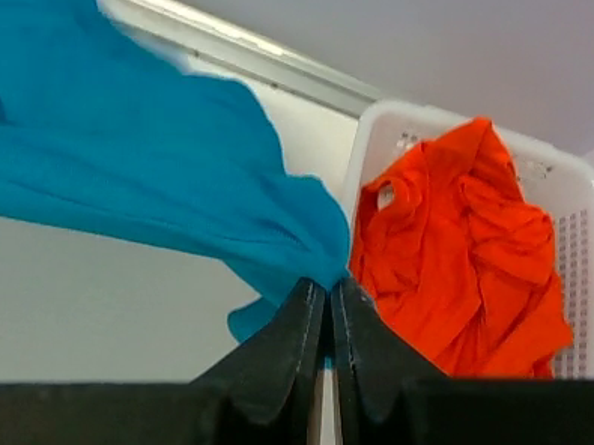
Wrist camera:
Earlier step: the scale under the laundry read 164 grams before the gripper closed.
So how far is the white slotted plastic basket at <576, 248> from point <572, 253>? Answer in a sentence.

They're about 0.6 centimetres apart.

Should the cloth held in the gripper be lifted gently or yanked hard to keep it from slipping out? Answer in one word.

Gently

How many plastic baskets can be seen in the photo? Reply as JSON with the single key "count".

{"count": 1}

Can you estimate how far point <451, 417> is from point <226, 274>? Tell me briefly.

About 56.4 centimetres, straight-line.

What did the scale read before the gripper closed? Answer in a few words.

164 grams

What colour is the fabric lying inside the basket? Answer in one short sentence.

The fabric is bright orange-red.

Point <15, 414> to point <567, 342>, how far? Answer in a sentence.

That's roughly 58.2 centimetres.

